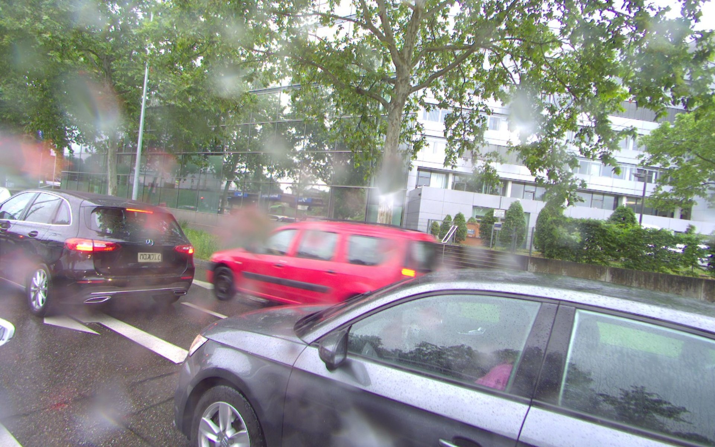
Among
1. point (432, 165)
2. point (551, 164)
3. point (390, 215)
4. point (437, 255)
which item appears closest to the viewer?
point (437, 255)

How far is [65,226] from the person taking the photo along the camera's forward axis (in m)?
4.47

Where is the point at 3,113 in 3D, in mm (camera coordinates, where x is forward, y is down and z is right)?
(21950, -6891, -21209)

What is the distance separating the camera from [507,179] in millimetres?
44489

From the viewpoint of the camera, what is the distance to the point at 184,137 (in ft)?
60.3

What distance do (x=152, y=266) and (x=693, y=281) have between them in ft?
56.2

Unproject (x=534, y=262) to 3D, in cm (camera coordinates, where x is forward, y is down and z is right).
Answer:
(1604, 123, 766)

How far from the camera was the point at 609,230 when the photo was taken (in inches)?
584

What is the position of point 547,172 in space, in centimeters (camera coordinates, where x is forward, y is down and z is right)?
(876, -140, 450)

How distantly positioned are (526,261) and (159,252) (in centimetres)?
1530

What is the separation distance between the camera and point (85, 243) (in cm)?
430

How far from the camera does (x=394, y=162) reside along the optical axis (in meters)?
9.82

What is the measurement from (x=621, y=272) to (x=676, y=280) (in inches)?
66.1

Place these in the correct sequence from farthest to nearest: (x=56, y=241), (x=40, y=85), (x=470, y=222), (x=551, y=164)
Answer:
(x=470, y=222) → (x=40, y=85) → (x=551, y=164) → (x=56, y=241)

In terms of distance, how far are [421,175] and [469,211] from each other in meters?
10.1

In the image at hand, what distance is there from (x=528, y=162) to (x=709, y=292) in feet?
34.4

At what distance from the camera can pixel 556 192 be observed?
27.8 ft

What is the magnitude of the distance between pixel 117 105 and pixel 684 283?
23.8 m

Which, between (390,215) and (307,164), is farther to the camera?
(307,164)

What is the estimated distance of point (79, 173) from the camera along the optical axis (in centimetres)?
3961

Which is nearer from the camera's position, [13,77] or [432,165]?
[13,77]

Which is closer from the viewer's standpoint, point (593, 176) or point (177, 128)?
point (177, 128)

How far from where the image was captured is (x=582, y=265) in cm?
1513
